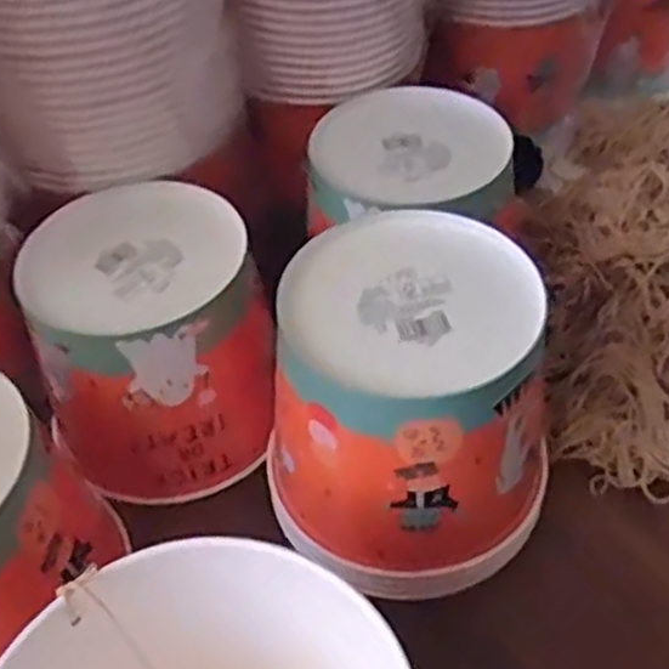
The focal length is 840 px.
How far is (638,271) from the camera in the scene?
0.552 m

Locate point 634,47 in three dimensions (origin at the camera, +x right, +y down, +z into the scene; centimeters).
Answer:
(27.3, -26.1, 75.6)

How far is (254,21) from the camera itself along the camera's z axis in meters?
0.540

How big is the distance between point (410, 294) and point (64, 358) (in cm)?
19.1

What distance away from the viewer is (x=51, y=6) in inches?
16.43

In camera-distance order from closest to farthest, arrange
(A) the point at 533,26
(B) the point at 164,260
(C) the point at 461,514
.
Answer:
1. (C) the point at 461,514
2. (B) the point at 164,260
3. (A) the point at 533,26

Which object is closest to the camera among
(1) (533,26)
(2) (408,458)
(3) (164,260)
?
(2) (408,458)

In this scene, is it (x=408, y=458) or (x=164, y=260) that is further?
(x=164, y=260)

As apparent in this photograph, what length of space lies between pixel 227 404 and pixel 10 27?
235 mm

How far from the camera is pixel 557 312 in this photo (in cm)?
58.3

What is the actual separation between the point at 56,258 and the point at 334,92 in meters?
0.222

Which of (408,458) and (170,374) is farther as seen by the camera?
(170,374)

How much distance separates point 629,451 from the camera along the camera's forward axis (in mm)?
507

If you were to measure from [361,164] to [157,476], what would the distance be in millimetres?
230

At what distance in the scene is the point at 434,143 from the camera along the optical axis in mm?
546

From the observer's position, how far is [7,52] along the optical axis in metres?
0.456

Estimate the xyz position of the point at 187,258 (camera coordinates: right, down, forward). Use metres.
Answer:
(-0.084, -0.044, 0.482)

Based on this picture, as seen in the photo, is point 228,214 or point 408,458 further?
point 228,214

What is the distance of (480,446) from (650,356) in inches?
7.31

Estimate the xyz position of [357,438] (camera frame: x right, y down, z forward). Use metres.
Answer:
(0.011, 0.049, 0.395)

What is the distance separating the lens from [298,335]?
0.399 metres

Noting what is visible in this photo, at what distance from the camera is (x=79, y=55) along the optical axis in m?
0.454

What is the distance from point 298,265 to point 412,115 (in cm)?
18.1
